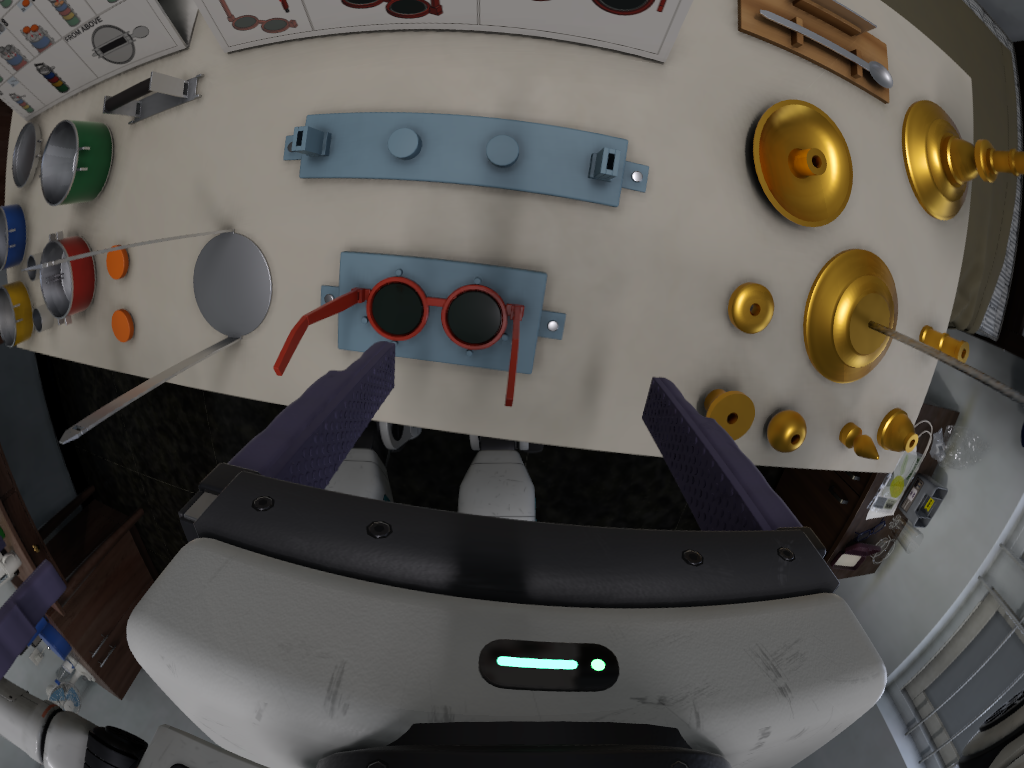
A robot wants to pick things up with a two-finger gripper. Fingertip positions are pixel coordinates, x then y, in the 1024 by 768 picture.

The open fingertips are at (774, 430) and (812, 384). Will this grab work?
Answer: No

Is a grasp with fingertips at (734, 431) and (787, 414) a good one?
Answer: No

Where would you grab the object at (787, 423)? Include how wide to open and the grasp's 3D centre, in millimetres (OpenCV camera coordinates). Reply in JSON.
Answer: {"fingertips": [[760, 448], [798, 401]], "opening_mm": 66, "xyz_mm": [287, 44, 388]}

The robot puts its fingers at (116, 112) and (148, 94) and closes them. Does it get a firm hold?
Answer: No

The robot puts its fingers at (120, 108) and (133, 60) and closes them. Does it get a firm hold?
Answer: No

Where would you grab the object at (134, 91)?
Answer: [[130, 129], [133, 79]]

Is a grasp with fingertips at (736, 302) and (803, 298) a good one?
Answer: No

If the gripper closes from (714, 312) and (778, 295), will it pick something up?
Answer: Yes

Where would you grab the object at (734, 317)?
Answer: [[735, 339], [760, 273]]

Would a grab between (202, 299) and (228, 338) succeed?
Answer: No

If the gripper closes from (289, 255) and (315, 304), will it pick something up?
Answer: No

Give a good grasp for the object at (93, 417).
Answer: [[86, 397], [108, 432]]

